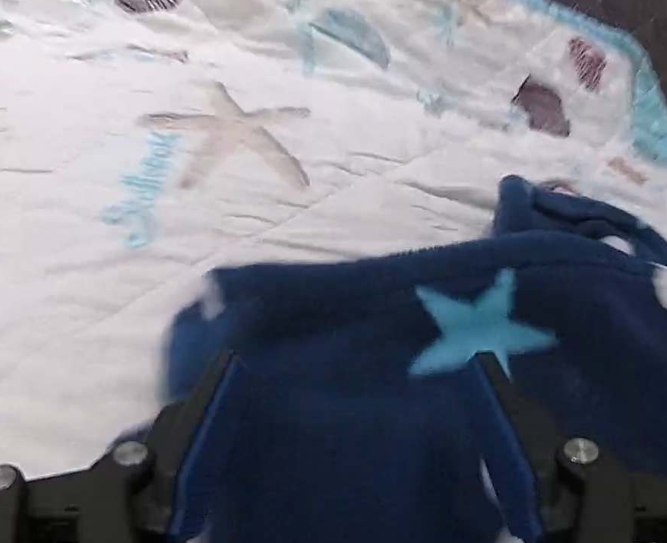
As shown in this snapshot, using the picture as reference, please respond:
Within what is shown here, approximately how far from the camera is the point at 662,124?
2.204 ft

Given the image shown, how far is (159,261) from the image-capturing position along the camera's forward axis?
18.9 centimetres

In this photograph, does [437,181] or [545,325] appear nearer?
[545,325]

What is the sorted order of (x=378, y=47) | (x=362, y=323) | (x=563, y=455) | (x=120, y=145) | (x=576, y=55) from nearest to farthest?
(x=563, y=455)
(x=362, y=323)
(x=120, y=145)
(x=378, y=47)
(x=576, y=55)

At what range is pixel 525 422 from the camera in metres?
0.09

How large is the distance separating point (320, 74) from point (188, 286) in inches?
12.72

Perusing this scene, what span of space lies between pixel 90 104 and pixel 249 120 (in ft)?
0.34

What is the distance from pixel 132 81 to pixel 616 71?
764 millimetres

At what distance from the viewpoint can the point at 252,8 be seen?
0.45 m

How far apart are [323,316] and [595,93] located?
27.59 inches

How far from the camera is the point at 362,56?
45.1cm

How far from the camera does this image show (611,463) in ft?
0.23

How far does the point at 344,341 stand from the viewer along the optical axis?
16.0cm

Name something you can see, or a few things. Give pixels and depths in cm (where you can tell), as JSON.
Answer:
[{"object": "navy fleece garment", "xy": [602, 314]}, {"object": "white seashell quilt", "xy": [146, 109], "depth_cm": 25.5}]

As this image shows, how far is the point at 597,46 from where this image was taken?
64.7 centimetres

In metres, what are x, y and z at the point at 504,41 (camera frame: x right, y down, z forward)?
(0.238, -0.320, 0.568)

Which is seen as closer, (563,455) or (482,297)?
(563,455)

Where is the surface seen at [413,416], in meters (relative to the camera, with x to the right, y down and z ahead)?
(0.025, 0.046, 0.144)
